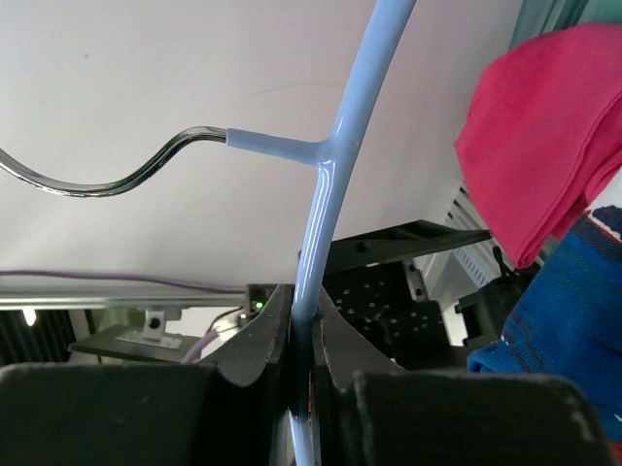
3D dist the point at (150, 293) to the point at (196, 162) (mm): 290
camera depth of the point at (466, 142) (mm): 571
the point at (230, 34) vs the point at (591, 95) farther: point at (230, 34)
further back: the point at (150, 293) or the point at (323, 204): point at (150, 293)
